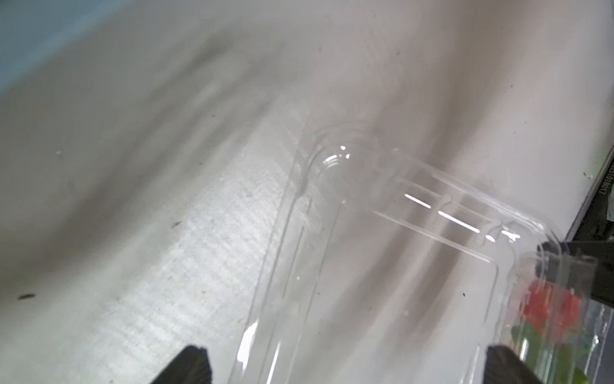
Say which is nearer to the lens: the spot at column 384, row 225 or the spot at column 192, row 168.
=> The spot at column 192, row 168.
How much farther from the viewer is the spot at column 441, row 254 than the spot at column 159, row 292?
=> Roughly 8cm.
How much distance separates the camera from the spot at column 124, row 94?
=> Roughly 12cm.
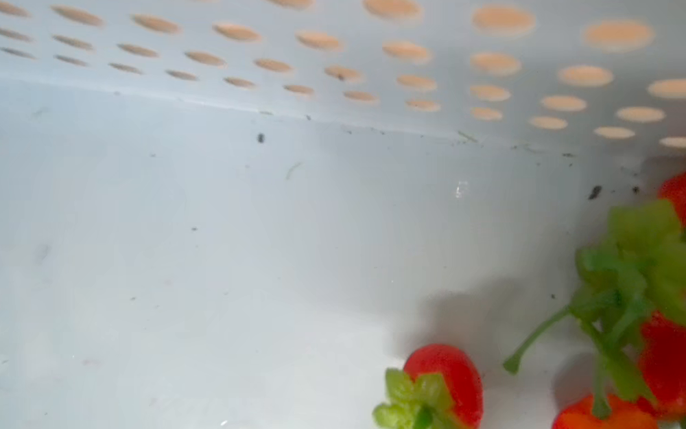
Say which is nearer to the lens: the spot at column 641, row 323 or the spot at column 15, row 57.
=> The spot at column 641, row 323.
How much farther from the viewer is the spot at column 180, row 285 than the spot at column 534, row 219?
=> Roughly 2cm.
How much distance separates the camera from the spot at column 472, row 184?
=> Roughly 13cm.
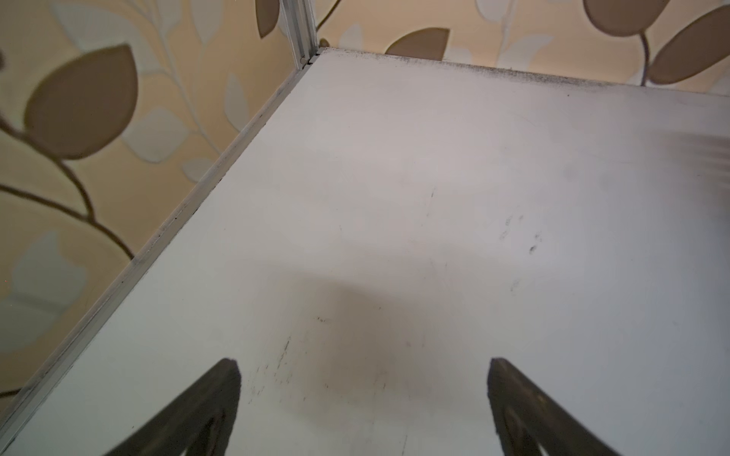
Say which is nearer to the lens: the spot at column 454, row 114 or the spot at column 280, row 306.
=> The spot at column 280, row 306.
How much farther from the viewer is the spot at column 266, row 144 than the spot at column 132, row 325?
=> Roughly 10cm.
How much distance separates the camera from the spot at column 650, row 56?
=> Roughly 33cm.
